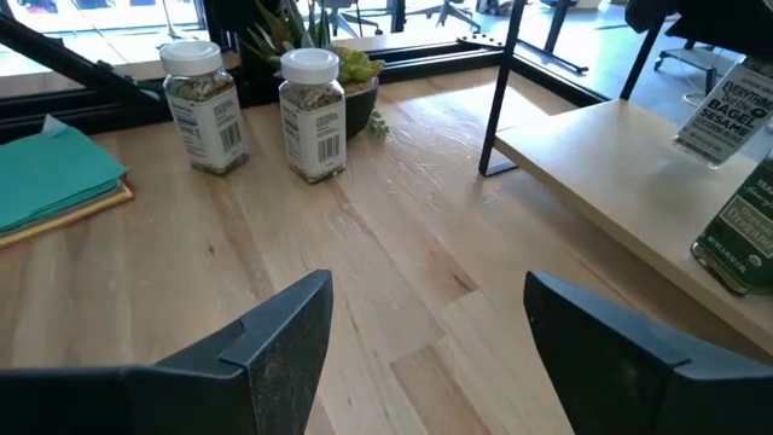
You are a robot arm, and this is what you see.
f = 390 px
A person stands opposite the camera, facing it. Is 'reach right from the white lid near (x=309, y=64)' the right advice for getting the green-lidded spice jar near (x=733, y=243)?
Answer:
No
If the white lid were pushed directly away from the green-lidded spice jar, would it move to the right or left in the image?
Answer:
Left
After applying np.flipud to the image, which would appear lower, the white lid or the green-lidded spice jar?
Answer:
The white lid
